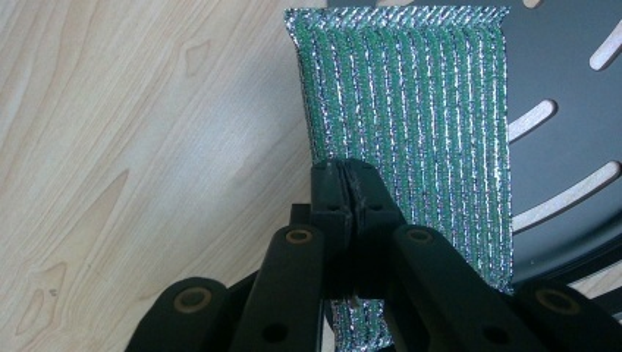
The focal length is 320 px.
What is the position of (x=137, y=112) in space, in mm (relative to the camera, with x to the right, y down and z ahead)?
(-96, -35, 174)

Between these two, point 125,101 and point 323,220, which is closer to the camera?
point 323,220

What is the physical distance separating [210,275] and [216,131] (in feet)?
0.262

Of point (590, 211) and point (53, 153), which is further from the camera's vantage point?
point (53, 153)

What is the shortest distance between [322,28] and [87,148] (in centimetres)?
15.2

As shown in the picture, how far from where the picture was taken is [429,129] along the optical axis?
118 millimetres

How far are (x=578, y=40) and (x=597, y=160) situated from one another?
0.180 ft

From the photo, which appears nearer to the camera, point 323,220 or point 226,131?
point 323,220

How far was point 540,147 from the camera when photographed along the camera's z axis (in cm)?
14.7

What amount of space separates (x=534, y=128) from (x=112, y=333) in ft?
0.843

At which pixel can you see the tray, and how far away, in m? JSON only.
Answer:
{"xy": [564, 110], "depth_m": 0.144}

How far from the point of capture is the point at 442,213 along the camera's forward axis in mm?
122

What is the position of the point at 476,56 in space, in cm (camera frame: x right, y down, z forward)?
(6.0, -4.4, 11.5)

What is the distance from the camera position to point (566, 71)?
5.62 inches

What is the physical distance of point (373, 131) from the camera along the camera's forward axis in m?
0.119

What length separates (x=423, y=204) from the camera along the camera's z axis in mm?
121

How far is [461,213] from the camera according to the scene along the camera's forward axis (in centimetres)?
12.2

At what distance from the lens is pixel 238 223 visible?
0.566 feet
